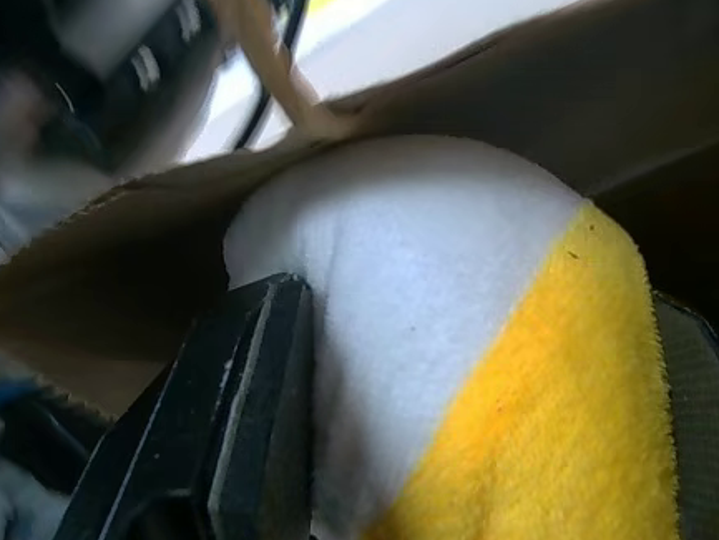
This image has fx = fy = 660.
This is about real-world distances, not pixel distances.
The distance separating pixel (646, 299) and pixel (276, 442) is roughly 4.9 cm.
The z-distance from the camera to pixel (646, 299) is 8.1 cm.
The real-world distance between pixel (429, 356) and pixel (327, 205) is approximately 2.7 cm.
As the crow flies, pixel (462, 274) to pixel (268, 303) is 2.4 cm.
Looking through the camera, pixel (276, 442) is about 6.5 cm away.
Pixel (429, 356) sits 7.2 cm from the camera.
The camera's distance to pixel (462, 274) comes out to 7.5 cm.
